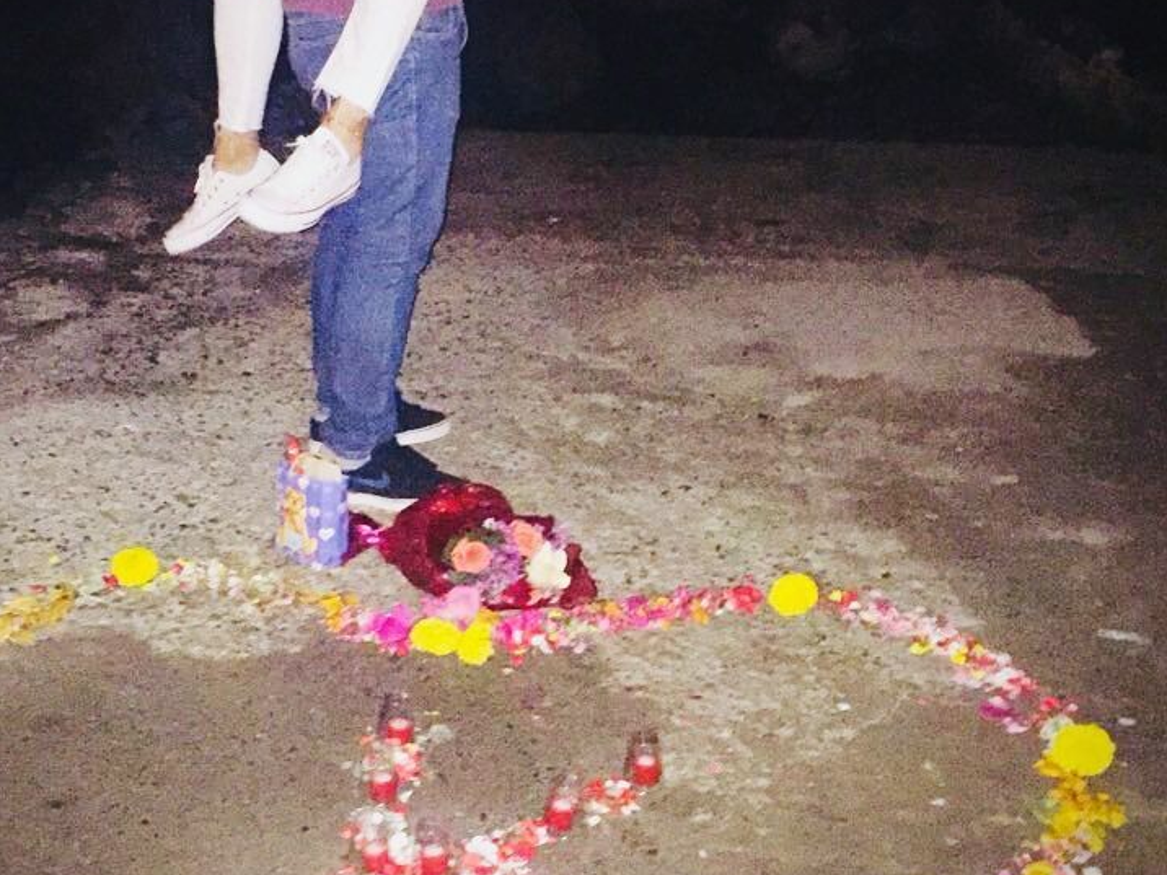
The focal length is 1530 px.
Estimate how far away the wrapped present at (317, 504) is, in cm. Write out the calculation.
Opposite edges: (312, 443), (314, 570)
Physical size ≈ 28.6 cm
Apparent size = √((314 − 312)² + (570 − 443)²) = 127 px
Depth = focal length × physical size / apparent size = 1530 × 28.6 / 127 = 344.6 cm
